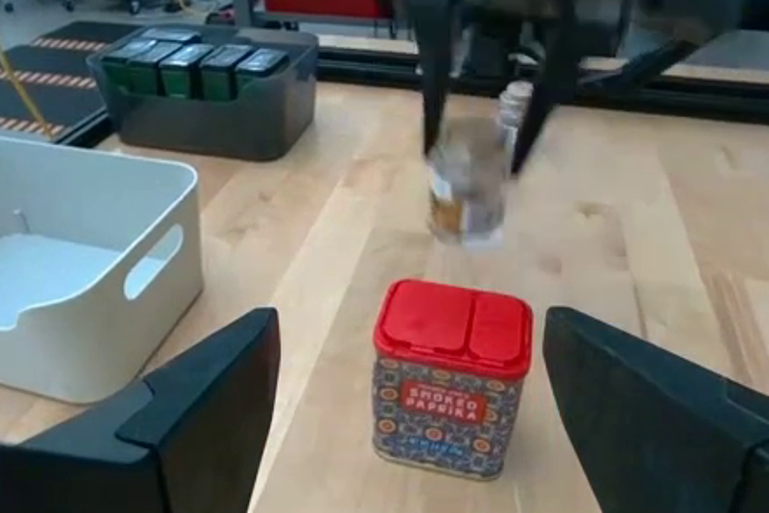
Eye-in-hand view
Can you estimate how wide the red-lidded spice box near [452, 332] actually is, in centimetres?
Around 6.1 cm.
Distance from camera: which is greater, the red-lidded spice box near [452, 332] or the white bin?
The white bin.
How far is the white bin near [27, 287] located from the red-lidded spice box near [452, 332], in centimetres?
Around 30.1 cm.
